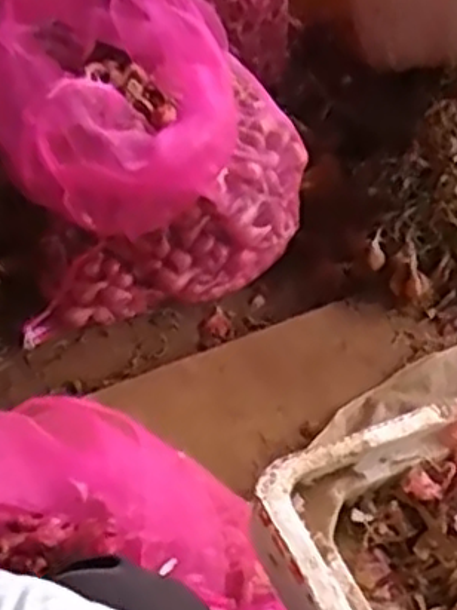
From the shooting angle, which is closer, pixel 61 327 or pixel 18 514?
pixel 18 514

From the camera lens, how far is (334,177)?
1296mm

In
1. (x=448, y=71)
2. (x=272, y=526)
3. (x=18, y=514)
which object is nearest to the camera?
(x=272, y=526)

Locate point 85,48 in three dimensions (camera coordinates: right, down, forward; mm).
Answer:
(-176, -313, 1097)

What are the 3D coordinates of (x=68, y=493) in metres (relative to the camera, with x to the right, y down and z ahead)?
(-0.133, 0.157, 0.711)

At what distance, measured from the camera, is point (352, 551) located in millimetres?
437

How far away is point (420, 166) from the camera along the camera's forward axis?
1.125 m

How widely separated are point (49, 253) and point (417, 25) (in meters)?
0.659

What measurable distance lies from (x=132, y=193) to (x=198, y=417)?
0.916 feet

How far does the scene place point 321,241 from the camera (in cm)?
116.2

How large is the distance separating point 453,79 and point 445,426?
908mm

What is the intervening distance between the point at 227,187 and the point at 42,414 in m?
0.434

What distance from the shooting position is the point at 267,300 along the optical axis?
113.8 cm

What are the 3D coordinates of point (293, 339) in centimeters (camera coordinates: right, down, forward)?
(8.0, 4.3, 108.6)

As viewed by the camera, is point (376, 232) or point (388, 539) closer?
point (388, 539)

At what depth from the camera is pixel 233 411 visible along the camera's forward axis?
1.053 metres

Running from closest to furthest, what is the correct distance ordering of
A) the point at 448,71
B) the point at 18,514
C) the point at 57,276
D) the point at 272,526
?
the point at 272,526, the point at 18,514, the point at 57,276, the point at 448,71

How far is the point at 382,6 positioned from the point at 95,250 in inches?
23.82

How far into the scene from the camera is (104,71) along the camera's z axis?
1.133 meters

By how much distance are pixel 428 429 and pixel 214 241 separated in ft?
1.945

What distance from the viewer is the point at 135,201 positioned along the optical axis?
38.41 inches

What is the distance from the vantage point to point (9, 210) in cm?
113.6

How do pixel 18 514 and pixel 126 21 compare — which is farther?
pixel 126 21
